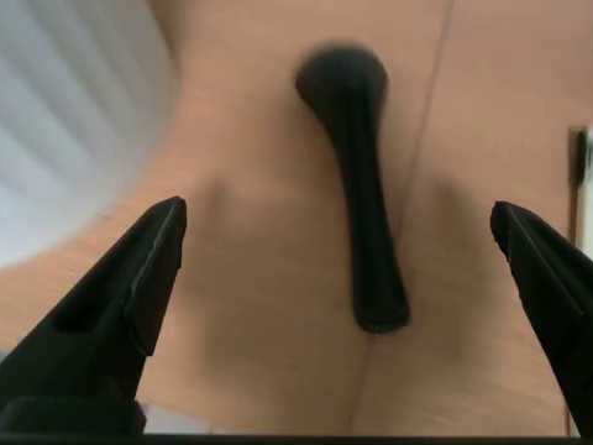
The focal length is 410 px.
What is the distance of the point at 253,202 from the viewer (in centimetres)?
20.8

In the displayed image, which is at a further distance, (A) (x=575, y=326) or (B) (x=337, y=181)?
(B) (x=337, y=181)

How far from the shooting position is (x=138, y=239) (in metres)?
0.10

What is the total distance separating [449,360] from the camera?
180 millimetres

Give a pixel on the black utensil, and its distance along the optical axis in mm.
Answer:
(357, 210), 189 mm

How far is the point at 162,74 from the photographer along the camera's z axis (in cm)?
19.3

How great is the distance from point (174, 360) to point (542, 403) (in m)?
0.16

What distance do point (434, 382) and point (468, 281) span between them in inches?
2.03

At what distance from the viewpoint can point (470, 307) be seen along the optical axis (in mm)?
189

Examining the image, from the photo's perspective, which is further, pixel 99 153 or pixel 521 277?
pixel 99 153

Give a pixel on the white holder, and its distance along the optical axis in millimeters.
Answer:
(30, 124), 132 millimeters

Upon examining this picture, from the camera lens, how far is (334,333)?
184 mm

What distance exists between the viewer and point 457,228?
0.672 feet

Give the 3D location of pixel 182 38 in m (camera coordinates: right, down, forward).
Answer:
(-0.066, -0.106, 0.234)

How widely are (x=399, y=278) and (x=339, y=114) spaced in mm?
87

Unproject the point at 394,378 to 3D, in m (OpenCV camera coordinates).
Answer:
(0.043, 0.069, 0.177)

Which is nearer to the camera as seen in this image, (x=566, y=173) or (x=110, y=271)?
(x=110, y=271)

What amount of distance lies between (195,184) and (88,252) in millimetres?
60

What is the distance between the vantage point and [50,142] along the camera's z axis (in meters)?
0.14
